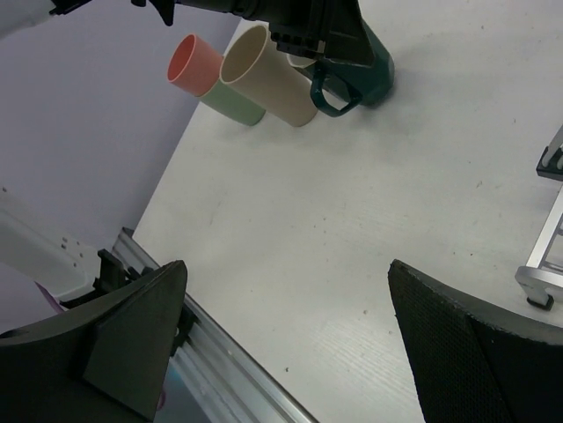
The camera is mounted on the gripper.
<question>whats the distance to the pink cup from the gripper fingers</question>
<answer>~42.6 cm.</answer>
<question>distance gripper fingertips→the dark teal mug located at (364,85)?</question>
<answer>~30.5 cm.</answer>
